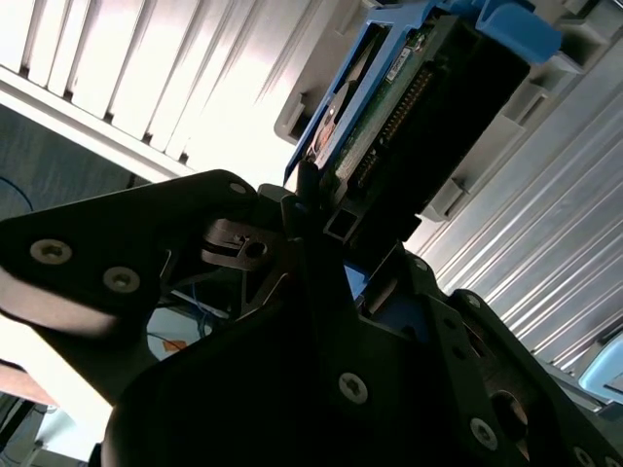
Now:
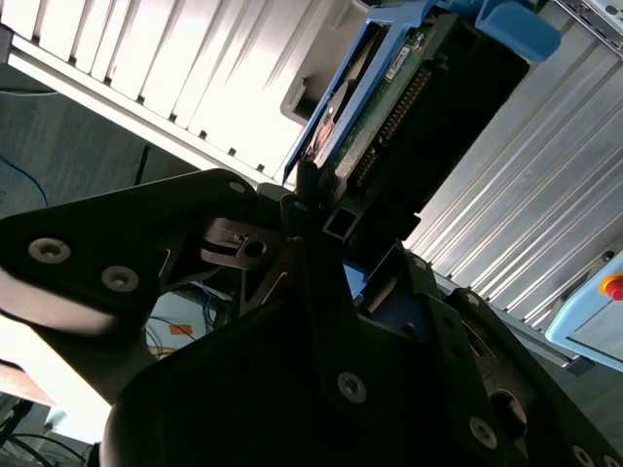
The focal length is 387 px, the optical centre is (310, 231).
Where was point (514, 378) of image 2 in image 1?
on the gripper
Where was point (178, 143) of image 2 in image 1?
[153, 167]
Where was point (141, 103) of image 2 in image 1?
[109, 121]
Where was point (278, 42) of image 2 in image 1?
[273, 47]
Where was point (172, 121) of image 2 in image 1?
[147, 142]
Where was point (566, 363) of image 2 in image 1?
[598, 407]
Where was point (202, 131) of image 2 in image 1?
[183, 154]
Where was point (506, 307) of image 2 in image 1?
[534, 349]
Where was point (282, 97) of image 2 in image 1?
[277, 115]
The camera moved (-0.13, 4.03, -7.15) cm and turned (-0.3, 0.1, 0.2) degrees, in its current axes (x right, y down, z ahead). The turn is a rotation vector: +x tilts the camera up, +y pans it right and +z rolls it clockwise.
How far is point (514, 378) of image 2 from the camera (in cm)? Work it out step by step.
In image 1: it moves with the camera, so can't triangulate
Depth by eye ≈ 10.0 cm
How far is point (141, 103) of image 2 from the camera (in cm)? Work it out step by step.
In image 1: (109, 121)
Lens distortion: small
With the camera's turn undone = (109, 121) rotated by (0.3, -0.1, -0.2) degrees = (107, 119)
Disparity in x = 107 - 141 = -34 px
Pixels from centre = 107 - 310 = -203 px
Depth = (focal length · move right - pixels from centre · move ahead) / disparity = (387 · (-0.13) - (-203) · (-7.15)) / (-34) = (-50.31 - 1451.45) / (-34) = -1501.76 / (-34) = 44.2 cm
